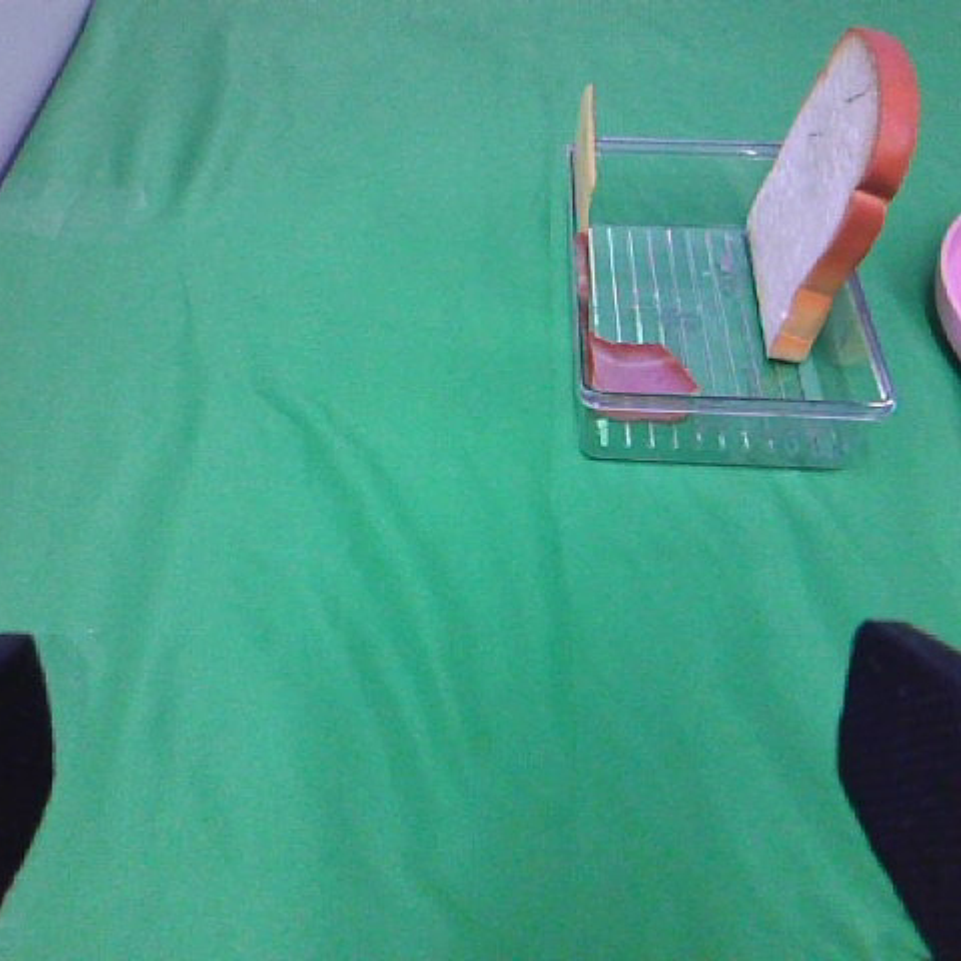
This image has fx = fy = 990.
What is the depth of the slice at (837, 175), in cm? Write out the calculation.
Physical size: about 13.8 cm
Edge pixels: (762, 323), (902, 48)
Apparent size = sqrt((902 - 762)^2 + (323 - 48)^2) = 309 px
Distance from the camera = focal length * physical size / apparent size = 990 * 13.8 / 309 = 44.2 cm
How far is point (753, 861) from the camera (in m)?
0.346
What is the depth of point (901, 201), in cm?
58.8
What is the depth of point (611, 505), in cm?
44.2
